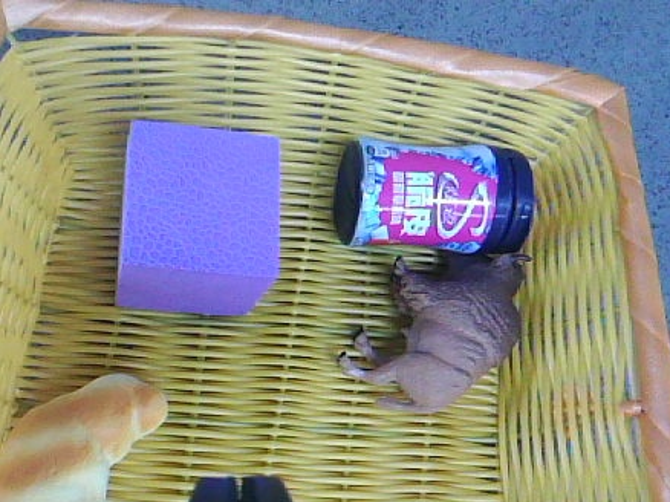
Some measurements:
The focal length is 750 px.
- narrower than 4 in, the purple cube? (Y/N)
- Y
- Estimate, in the real 3D scene, the distance from the tan toy animal at pixel <465, 328> to the purple cube at pixel <201, 221>. Roughly is fine.
- roughly 5 in
- The purple cube — depth? Roughly is fine.
- I'd say 11 in.
- So how far away from us is the tan toy animal at pixel <465, 328> in this picture? Roughly is fine.
- It's 13 in away.
